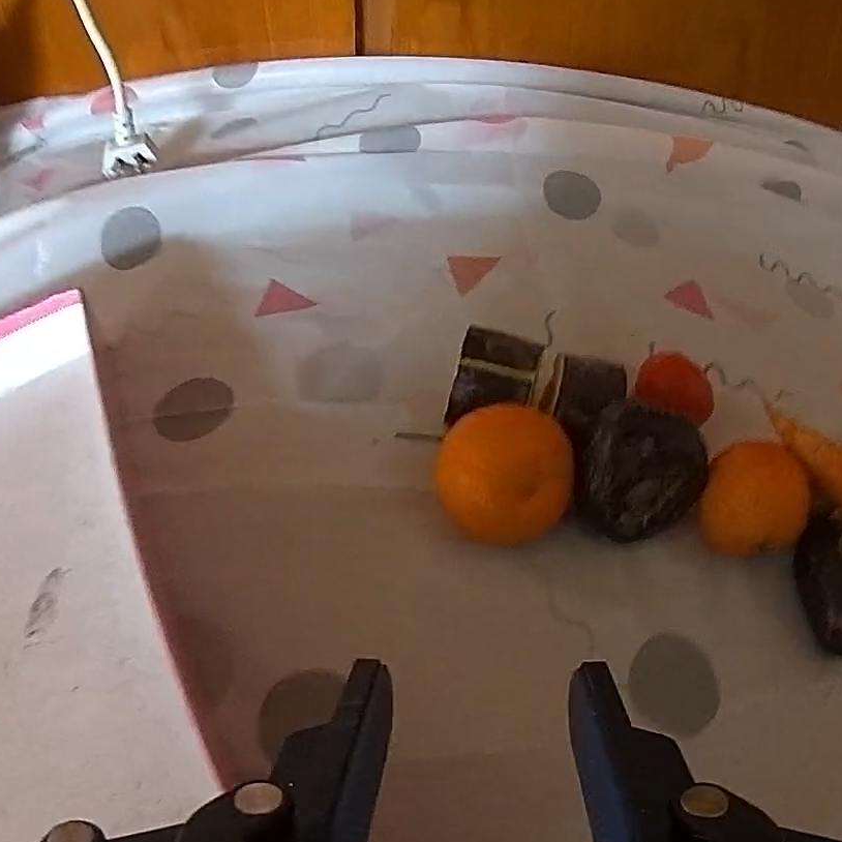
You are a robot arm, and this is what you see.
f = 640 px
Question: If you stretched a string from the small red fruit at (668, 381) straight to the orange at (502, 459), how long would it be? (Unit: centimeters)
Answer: 8.3 centimeters

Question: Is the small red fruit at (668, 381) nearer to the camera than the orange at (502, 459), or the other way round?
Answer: the orange

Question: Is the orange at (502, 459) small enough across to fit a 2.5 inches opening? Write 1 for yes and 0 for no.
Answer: 1

